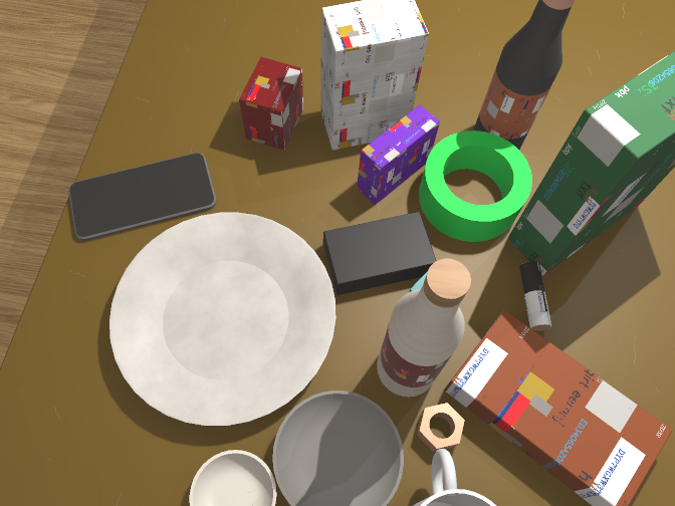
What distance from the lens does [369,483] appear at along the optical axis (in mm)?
592

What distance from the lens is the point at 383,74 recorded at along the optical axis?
25.76 inches

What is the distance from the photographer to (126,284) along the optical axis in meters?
0.651

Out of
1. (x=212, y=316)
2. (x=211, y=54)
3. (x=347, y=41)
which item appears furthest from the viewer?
(x=211, y=54)

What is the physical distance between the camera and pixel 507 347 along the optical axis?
2.022ft

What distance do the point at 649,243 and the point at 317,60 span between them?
44.9 cm

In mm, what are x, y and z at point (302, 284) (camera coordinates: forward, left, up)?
(668, 37, -33)

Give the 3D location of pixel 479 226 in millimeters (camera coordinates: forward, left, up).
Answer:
(675, -149, 28)

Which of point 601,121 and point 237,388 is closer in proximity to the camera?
point 601,121

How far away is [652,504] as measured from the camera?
1.959ft

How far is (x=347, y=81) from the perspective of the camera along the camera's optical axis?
64.9 centimetres

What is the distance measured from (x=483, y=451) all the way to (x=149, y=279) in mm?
378

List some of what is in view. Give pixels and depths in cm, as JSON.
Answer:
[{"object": "bottle", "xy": [424, 330], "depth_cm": 48.6}, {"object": "nut", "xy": [452, 421], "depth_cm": 60.9}, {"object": "box", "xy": [272, 102], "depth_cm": 69.1}]

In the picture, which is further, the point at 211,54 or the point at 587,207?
the point at 211,54

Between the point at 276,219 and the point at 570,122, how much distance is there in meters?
0.376

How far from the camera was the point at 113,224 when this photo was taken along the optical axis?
696mm

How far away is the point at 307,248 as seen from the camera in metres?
0.672

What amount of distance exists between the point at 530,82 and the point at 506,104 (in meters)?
0.042
